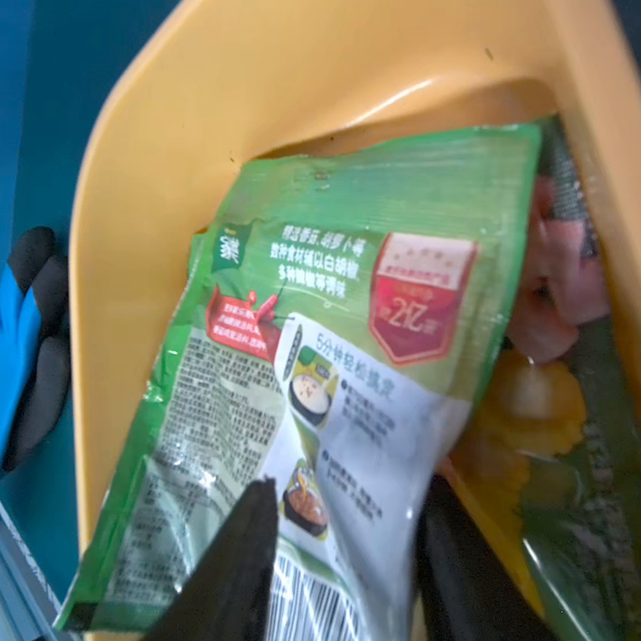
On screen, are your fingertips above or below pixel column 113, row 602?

above

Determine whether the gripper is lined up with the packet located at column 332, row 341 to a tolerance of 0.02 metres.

nope

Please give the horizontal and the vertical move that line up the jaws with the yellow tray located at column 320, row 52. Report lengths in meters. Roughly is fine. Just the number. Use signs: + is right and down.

[-0.01, -0.09]

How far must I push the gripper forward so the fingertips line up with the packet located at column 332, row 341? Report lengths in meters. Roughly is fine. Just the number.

0.02

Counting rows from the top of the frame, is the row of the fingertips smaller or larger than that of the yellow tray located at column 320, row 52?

larger

